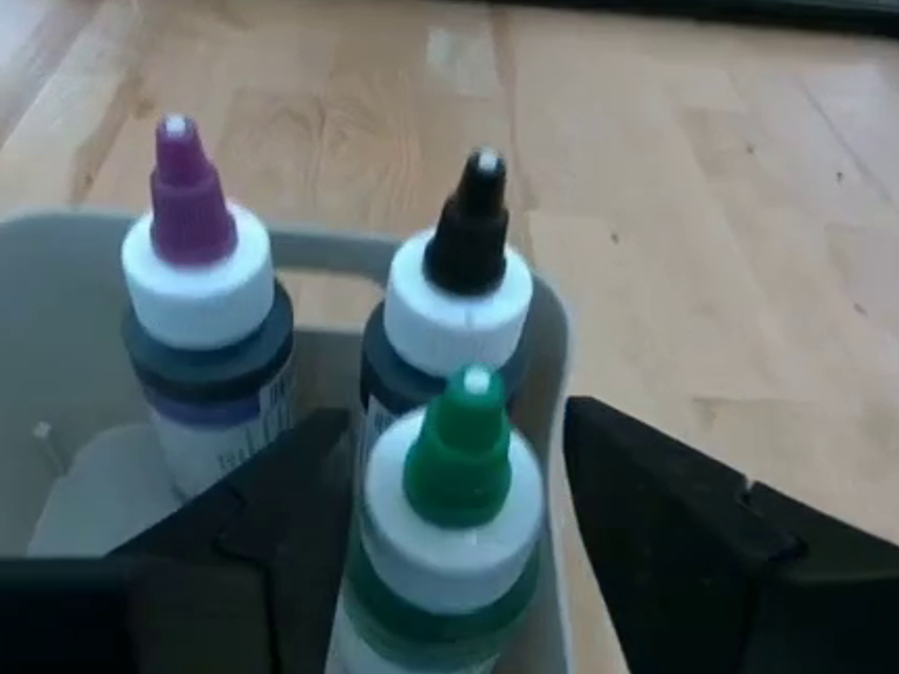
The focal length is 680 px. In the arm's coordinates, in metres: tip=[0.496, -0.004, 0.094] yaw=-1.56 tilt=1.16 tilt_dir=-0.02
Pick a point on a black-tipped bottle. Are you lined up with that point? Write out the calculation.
Black-tipped bottle: pixel (454, 304)
Going straight down, the gripper lands at: (411, 643)
Gap right in the picture ≈ -0.001 m
Gap up in the picture ≈ 0.020 m
Picture right, in the arm's axes = (cos(yaw), sin(yaw)) = (cos(-1.56), sin(-1.56)) = (0.011, -1.000)
Picture up, in the arm's axes = (-sin(yaw), cos(yaw)) = (1.000, 0.011)
Move = gap right · picture right + gap up · picture up = -0.001 · (0.011, -1.000) + 0.020 · (1.000, 0.011) = (0.020, 0.001) m
New position = tip + move = (0.496, -0.004) + (0.020, 0.001) = (0.516, -0.003) m
Distance to move = √(0.020² + 0.001²) = 0.02002 m
Lined up (within 0.02 m)? 0.02002 ≥ 0.02, so no
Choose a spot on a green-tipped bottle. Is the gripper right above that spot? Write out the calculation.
Green-tipped bottle: pixel (450, 502)
Going straight down, the gripper lands at: (411, 643)
Gap right in the picture ≈ -0.004 m
Gap up in the picture ≈ -0.019 m (measured parallel to the ground, though from here the point appears above the landing spot)
Picture right, in the arm's axes = (cos(yaw), sin(yaw)) = (cos(-1.56), sin(-1.56)) = (0.011, -1.000)
Picture up, in the arm's axes = (-sin(yaw), cos(yaw)) = (1.000, 0.011)
Move = gap right · picture right + gap up · picture up = -0.004 · (0.011, -1.000) + (-0.019) · (1.000, 0.011) = (-0.019, 0.004) m
New position = tip + move = (0.496, -0.004) + (-0.019, 0.004) = (0.477, 0.000) m
Distance to move = √((-0.019)² + 0.004²) = 0.019 m
Lined up (within 0.02 m)? 0.019 < 0.02, so yes
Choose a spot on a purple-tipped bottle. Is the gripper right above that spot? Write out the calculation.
Purple-tipped bottle: pixel (202, 283)
Going straight down, the gripper lands at: (411, 643)
Gap right in the picture ≈ -0.046 m
Gap up in the picture ≈ 0.022 m
Picture right, in the arm's axes = (cos(yaw), sin(yaw)) = (cos(-1.56), sin(-1.56)) = (0.011, -1.000)
Picture up, in the arm's axes = (-sin(yaw), cos(yaw)) = (1.000, 0.011)
Move = gap right · picture right + gap up · picture up = -0.046 · (0.011, -1.000) + 0.022 · (1.000, 0.011) = (0.021, 0.046) m
New position = tip + move = (0.496, -0.004) + (0.021, 0.046) = (0.517, 0.042) m
Distance to move = √(0.021² + 0.046²) = 0.051 m
Lined up (within 0.02 m)? 0.051 ≥ 0.02, so no
